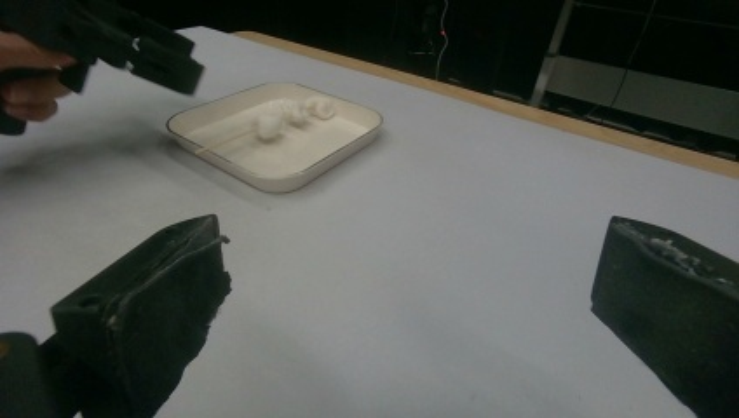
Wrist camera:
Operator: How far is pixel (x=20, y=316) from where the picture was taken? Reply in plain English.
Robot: The estimated depth of pixel (x=20, y=316) from the camera is 19.0 centimetres.
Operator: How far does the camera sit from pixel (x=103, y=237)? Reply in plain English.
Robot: By my estimate, pixel (x=103, y=237) is 23.6 centimetres from the camera.
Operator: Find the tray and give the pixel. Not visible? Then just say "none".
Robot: (x=288, y=183)
